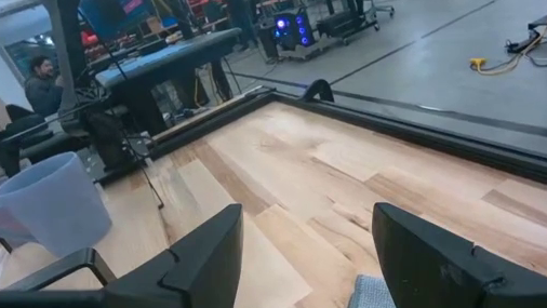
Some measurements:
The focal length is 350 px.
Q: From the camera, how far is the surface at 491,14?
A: 405.4 cm.
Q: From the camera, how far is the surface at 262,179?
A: 51.5 cm.
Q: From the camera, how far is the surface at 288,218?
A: 41.1 cm.
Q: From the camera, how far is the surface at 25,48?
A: 400.3 cm.
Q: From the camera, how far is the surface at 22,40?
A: 397.8 cm.
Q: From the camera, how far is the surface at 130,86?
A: 103.1 cm.
